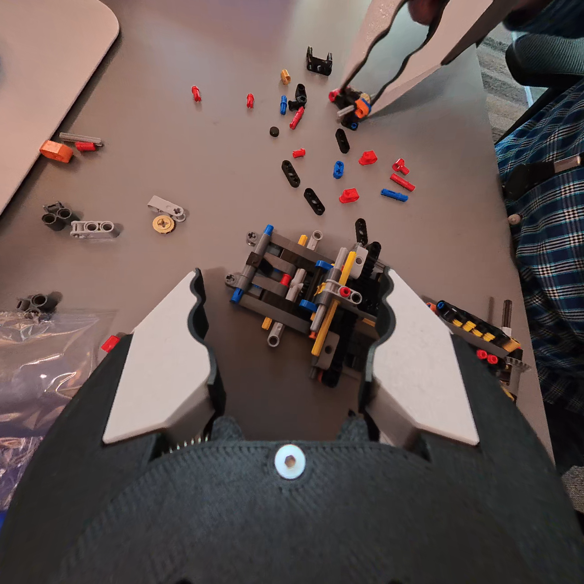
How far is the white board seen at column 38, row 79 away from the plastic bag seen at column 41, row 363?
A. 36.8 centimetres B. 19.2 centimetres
B.
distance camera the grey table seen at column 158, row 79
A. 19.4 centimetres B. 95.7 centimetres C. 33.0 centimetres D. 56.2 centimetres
A.
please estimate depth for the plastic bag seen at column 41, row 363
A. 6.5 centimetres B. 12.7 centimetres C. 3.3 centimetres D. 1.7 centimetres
B.
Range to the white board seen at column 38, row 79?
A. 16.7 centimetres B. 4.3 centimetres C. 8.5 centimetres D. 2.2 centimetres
A.
